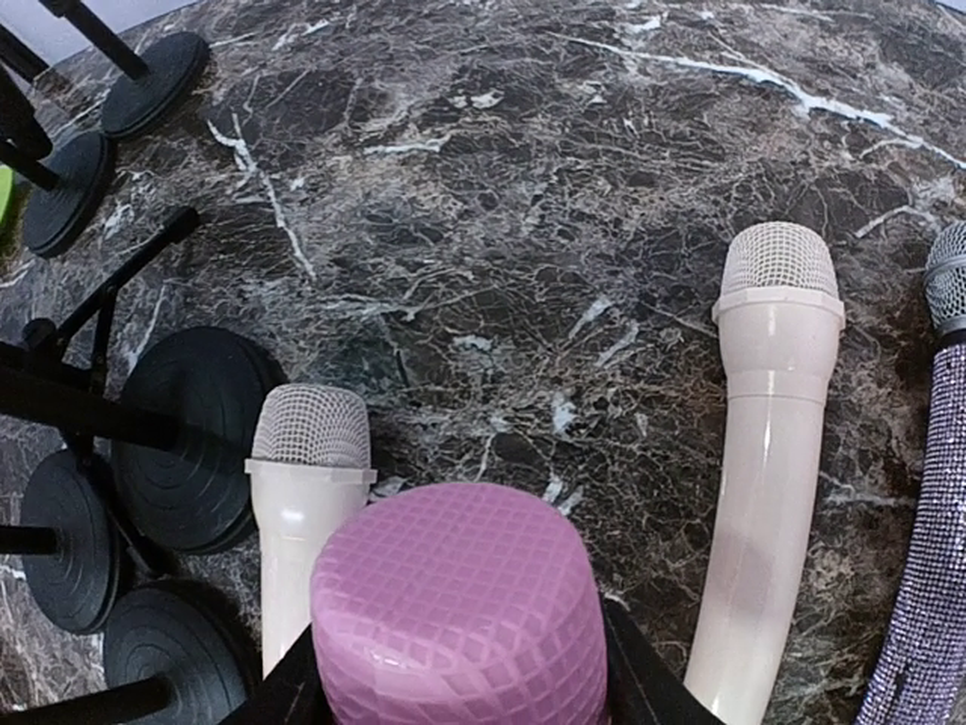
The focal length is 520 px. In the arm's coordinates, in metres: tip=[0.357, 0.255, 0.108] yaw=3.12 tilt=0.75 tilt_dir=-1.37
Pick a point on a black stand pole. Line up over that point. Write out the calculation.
Black stand pole: pixel (126, 703)
Going straight down, the gripper lands at: (470, 626)
Offset right in the image ≈ -0.164 m
Offset up in the image ≈ -0.075 m
Image right, in the arm's axes = (cos(yaw), sin(yaw)) = (cos(3.12), sin(3.12)) = (-1.000, 0.022)
Image up, in the arm's axes = (-sin(yaw), cos(yaw)) = (-0.022, -1.000)
Move = offset right · image right + offset up · image up = -0.164 · (-1.000, 0.022) + (-0.075) · (-0.022, -1.000) = (0.166, 0.071) m
Goal = tip + move = (0.357, 0.255) + (0.166, 0.071) = (0.523, 0.326) m
Distance to move = √(0.166² + 0.071²) = 0.181 m
Lined up to begin with (within 0.02 m)? 0.181 ≥ 0.02, so no
